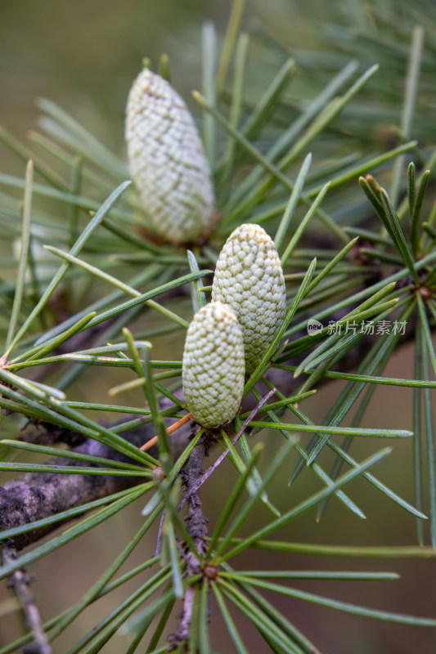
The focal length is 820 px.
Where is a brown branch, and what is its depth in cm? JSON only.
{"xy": [197, 537], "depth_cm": 14.4}
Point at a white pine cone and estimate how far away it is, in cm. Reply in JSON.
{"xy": [168, 160], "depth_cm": 19.6}
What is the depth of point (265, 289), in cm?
15.3
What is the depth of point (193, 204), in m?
0.203
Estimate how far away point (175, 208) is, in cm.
20.2
